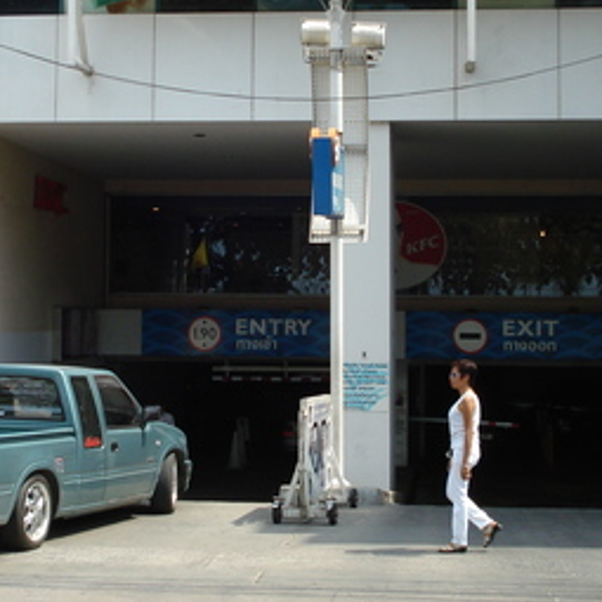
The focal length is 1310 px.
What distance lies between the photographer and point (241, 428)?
2823cm

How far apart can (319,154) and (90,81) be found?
6375 mm

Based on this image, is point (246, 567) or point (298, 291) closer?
point (246, 567)

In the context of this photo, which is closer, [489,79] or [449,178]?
[489,79]

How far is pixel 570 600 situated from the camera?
10030 mm

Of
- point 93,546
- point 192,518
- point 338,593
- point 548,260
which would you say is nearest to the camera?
point 338,593

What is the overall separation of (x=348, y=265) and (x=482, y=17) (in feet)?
13.9

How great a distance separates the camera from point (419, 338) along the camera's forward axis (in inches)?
1069

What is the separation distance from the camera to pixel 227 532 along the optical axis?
44.4ft

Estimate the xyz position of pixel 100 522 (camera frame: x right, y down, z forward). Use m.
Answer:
(-2.12, 2.34, 13.93)

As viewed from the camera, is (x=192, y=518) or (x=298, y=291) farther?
(x=298, y=291)

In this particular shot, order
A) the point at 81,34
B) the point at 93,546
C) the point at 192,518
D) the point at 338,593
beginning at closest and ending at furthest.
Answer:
the point at 338,593, the point at 93,546, the point at 192,518, the point at 81,34

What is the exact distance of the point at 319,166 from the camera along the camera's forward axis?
14.9m

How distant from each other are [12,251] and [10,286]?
62cm

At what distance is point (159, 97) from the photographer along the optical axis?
65.4 feet

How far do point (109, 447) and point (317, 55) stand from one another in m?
5.34

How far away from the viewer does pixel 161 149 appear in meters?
23.5

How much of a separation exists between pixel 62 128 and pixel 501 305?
1123cm

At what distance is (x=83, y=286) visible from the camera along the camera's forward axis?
89.3ft

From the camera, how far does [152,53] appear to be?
1990 cm

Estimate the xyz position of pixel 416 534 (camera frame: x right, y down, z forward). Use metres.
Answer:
(1.19, 2.41, 13.83)

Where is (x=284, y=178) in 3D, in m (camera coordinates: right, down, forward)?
(-0.36, -2.67, 28.41)

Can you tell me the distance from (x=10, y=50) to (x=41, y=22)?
651 millimetres
